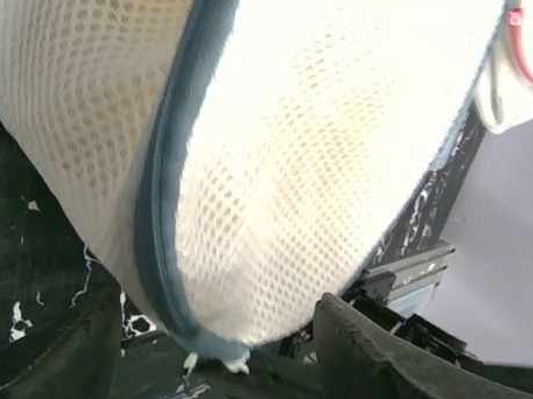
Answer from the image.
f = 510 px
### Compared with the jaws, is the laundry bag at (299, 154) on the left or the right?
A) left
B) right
B) right

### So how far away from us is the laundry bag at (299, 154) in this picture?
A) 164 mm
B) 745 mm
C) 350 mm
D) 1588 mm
A) 164 mm

